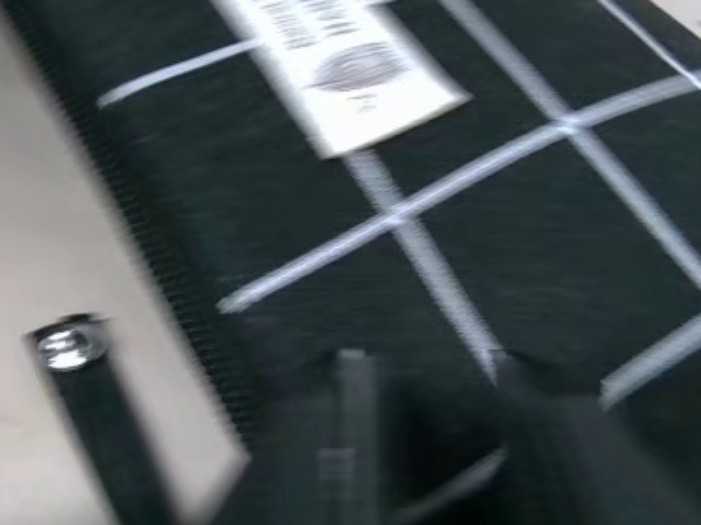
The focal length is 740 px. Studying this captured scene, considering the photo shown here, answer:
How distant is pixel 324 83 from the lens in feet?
0.390

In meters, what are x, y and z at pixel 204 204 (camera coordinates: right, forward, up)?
(-0.021, 0.105, 0.008)

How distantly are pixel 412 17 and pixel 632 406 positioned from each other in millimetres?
75

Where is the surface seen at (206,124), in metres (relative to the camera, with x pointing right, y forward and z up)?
(-0.022, 0.112, 0.021)

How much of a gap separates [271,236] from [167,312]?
19 mm

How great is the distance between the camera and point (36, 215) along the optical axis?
0.128 m

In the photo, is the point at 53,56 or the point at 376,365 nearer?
the point at 376,365

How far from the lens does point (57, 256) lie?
12.3cm

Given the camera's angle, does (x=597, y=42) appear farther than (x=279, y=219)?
Yes

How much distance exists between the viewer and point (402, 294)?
0.100 metres

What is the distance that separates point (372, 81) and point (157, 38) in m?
0.035

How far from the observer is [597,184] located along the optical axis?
11.5cm

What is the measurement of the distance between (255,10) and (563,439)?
3.48 inches

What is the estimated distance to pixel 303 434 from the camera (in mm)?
75

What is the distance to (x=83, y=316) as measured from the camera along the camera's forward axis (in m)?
0.117

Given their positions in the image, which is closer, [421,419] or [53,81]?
[421,419]

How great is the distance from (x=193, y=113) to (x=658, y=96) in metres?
0.079

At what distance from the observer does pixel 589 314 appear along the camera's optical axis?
102 millimetres

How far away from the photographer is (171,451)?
0.100m

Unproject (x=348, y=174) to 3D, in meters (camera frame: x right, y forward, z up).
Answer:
(0.000, 0.110, 0.013)

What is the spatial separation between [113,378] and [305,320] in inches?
1.22
